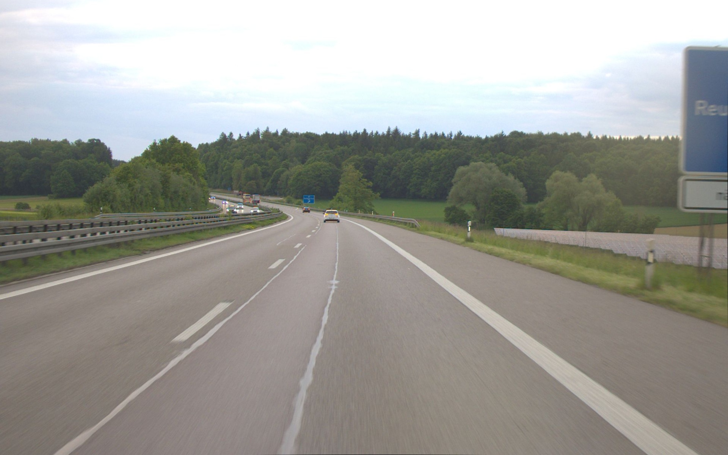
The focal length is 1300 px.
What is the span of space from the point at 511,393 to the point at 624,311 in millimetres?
8843

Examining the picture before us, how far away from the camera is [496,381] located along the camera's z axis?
37.4 feet

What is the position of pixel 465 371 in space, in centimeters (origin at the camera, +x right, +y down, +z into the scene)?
(97, 138, 1212)

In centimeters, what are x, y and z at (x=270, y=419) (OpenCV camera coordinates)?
(-65, 140, 934)

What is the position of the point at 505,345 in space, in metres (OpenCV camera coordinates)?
(1.60, 1.35, 14.38)

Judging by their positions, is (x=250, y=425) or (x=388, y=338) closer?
(x=250, y=425)

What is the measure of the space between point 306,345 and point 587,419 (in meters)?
5.32

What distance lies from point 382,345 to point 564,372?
2.73 m

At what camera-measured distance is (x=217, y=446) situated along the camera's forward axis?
27.3 ft

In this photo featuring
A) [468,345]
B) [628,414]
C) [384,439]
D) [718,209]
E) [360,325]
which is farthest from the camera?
[718,209]

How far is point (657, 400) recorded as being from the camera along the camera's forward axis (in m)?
10.3

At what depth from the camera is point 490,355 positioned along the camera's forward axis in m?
13.4

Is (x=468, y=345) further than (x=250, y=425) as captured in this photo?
Yes

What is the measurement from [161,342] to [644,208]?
46.2 feet

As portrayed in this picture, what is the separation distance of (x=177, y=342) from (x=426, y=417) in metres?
5.76

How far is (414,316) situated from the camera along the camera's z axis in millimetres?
18161

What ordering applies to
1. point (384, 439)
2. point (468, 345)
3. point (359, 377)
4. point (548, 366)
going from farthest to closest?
point (468, 345), point (548, 366), point (359, 377), point (384, 439)

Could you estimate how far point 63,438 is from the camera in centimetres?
849

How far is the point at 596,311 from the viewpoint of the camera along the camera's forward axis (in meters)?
19.2

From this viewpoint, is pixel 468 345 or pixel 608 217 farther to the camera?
pixel 608 217

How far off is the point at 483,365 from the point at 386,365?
0.94 meters

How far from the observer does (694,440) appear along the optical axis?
28.2ft

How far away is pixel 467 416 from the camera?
9479mm
